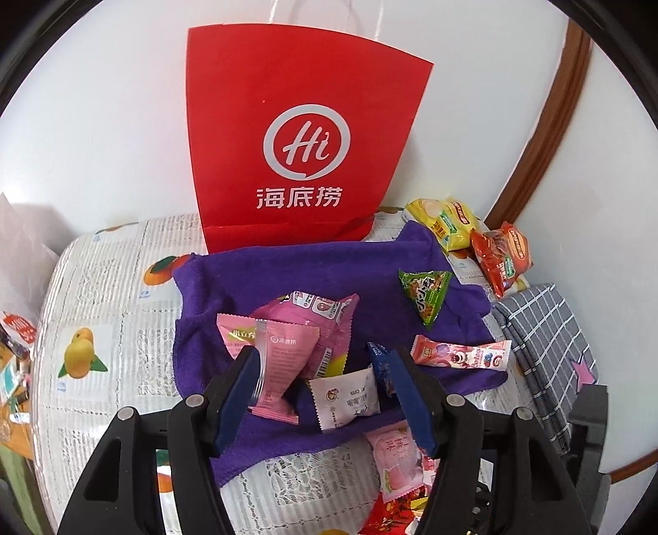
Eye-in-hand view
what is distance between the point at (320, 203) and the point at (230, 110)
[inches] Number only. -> 5.8
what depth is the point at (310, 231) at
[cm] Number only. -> 31.1
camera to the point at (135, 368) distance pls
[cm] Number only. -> 19.9
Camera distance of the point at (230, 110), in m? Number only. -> 0.164
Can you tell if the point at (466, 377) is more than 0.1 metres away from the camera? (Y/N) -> Y
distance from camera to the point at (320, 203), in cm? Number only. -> 28.0
